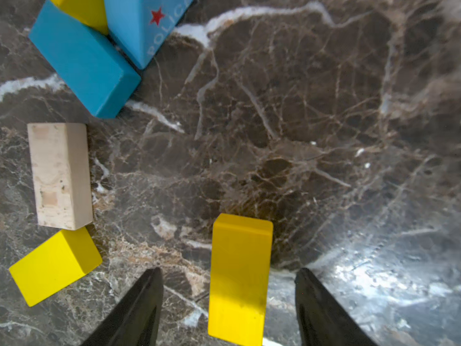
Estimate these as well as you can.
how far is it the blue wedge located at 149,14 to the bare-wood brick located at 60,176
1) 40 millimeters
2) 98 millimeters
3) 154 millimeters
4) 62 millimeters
2
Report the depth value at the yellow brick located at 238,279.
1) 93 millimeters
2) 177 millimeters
1
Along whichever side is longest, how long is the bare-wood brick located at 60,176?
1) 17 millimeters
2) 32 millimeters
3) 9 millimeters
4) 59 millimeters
4
